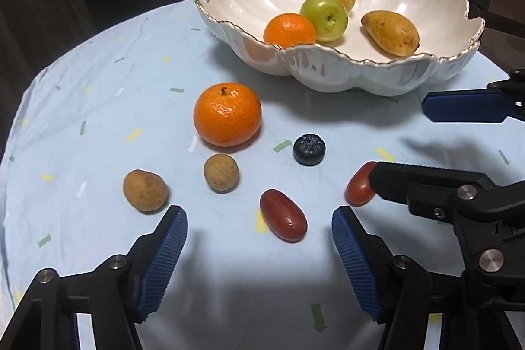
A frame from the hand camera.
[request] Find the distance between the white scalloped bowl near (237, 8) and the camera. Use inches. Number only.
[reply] 10.4
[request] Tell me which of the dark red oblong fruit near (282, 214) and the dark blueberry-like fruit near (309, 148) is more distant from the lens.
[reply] dark blueberry-like fruit
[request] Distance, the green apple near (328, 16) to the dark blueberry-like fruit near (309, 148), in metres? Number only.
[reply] 0.135
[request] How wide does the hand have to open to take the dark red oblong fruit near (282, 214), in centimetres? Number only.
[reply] 1.9
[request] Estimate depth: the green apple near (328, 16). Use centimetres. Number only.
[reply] 22.0
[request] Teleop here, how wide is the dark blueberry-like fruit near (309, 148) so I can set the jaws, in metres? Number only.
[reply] 0.021
